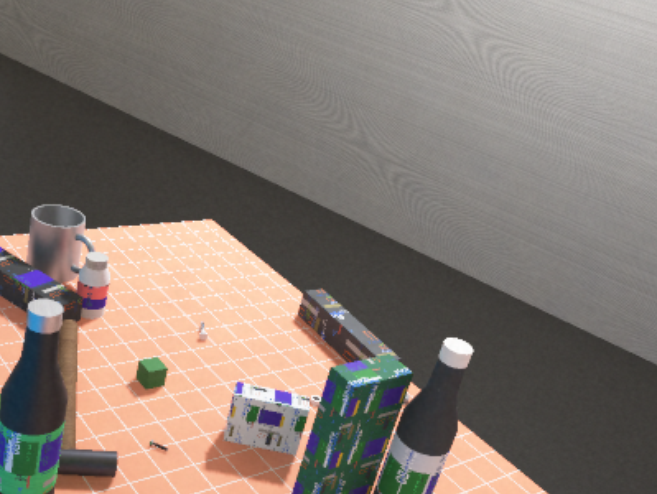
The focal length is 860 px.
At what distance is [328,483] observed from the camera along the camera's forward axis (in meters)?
0.90

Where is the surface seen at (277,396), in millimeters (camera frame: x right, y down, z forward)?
(-59, 174, 996)

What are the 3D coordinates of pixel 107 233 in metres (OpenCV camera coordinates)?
(-0.367, -0.023, 1.416)

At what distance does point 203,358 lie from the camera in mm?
1150

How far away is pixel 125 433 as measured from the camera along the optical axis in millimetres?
965

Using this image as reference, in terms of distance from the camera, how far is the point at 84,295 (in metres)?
1.15

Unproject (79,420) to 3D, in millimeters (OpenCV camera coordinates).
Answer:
(-285, 199, 964)

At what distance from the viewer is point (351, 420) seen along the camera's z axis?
0.87 m

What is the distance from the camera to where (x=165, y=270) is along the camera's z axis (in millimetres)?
1348

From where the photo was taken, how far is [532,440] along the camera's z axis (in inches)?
100.54

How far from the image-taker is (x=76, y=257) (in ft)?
4.05

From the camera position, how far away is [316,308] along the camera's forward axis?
128.9 cm
